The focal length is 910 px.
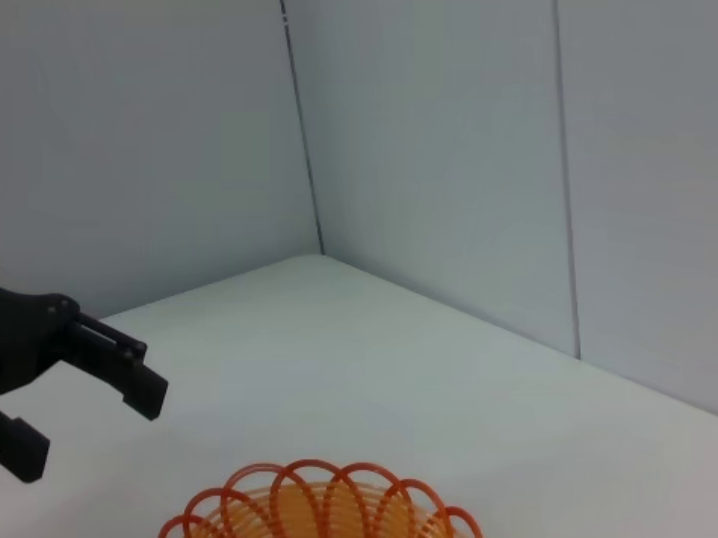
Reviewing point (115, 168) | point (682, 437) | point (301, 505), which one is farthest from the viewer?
point (115, 168)

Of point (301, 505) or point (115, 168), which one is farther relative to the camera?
point (115, 168)

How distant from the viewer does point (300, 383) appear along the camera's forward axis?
669mm

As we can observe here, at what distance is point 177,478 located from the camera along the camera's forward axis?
0.564 m

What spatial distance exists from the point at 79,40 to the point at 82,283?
228 millimetres

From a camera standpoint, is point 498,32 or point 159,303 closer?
point 498,32

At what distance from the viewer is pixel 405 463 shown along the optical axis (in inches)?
21.42

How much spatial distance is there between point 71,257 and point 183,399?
0.265 metres

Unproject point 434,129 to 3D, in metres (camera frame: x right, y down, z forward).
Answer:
(0.059, -0.109, 0.714)

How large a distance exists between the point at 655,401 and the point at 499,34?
0.840 feet

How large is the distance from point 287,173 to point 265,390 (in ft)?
1.096

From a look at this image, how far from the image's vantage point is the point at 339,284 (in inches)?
33.82

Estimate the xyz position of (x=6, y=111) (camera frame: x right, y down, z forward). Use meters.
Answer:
(-0.313, -0.140, 0.806)

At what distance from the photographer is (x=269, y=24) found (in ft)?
2.929

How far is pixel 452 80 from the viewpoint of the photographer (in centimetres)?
67.5

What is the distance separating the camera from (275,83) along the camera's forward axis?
910 mm

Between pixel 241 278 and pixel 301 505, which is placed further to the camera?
pixel 241 278

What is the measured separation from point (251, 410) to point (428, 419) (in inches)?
5.05

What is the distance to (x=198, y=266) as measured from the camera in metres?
0.921

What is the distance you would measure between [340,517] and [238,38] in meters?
0.559

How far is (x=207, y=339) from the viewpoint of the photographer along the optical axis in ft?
2.548

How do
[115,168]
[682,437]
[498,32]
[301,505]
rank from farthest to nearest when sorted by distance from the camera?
[115,168], [498,32], [682,437], [301,505]

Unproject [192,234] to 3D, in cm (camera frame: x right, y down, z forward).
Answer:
(-16.6, -3.4, 91.0)
